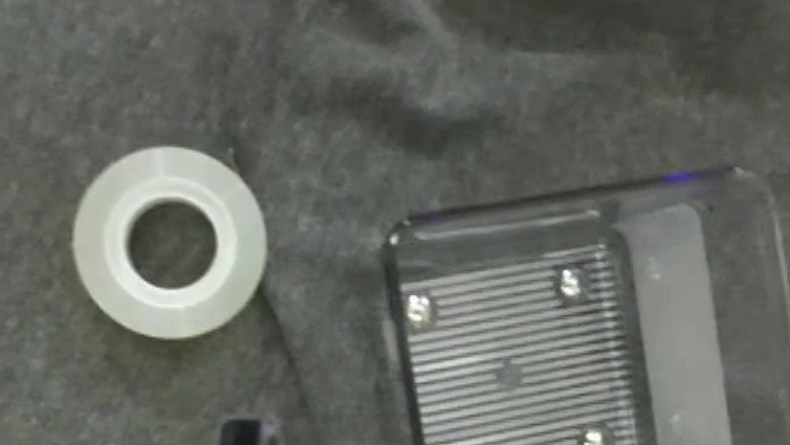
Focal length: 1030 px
Is the tape roll @ (165, 174) more than 7 cm wide, edge to edge? -> no
Quick one: depth of the tape roll @ (165, 174) (centimeters)? Number only. -> 29.1
